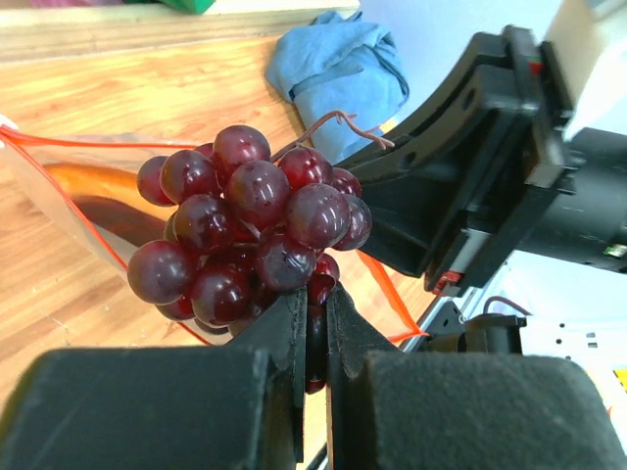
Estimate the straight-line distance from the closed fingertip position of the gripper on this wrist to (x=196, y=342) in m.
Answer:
0.268

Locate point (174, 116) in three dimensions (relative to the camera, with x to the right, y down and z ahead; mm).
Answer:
(-165, -140, 434)

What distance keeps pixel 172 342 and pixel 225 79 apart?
0.331m

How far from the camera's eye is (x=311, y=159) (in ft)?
0.397

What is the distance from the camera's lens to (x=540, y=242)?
0.151 metres

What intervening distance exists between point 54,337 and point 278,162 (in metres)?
0.292

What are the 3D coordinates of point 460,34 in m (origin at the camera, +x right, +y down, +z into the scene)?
(0.223, -0.321, 0.597)

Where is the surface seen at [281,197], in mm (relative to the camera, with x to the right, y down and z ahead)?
(-11, -12, 114)

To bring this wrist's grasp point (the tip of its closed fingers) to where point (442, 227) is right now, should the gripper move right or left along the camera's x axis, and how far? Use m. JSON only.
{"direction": "right", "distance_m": 0.051}

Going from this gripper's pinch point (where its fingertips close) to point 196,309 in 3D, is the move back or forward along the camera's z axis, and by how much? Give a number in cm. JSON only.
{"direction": "back", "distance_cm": 3.3}

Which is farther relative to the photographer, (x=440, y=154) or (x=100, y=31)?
(x=100, y=31)

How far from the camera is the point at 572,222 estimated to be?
14.2 cm

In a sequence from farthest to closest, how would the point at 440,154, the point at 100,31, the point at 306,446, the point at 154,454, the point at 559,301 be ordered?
the point at 559,301, the point at 100,31, the point at 440,154, the point at 306,446, the point at 154,454

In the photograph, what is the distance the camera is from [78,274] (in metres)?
0.334

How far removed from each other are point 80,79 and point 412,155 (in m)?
0.387

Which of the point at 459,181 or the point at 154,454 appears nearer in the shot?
the point at 154,454

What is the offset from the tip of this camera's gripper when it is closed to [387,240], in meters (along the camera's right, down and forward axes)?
(0.034, -0.018, 0.040)

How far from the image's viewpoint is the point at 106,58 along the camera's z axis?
0.406 meters

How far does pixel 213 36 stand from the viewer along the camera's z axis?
0.485 metres

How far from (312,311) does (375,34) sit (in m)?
0.529

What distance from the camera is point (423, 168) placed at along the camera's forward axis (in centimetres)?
14.4

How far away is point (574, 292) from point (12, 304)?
806mm

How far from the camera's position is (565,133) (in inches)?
4.59

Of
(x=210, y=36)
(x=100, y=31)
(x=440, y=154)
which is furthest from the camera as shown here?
(x=210, y=36)

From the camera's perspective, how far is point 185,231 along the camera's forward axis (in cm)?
11.6

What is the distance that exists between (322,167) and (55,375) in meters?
0.099

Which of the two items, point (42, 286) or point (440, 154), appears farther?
point (42, 286)
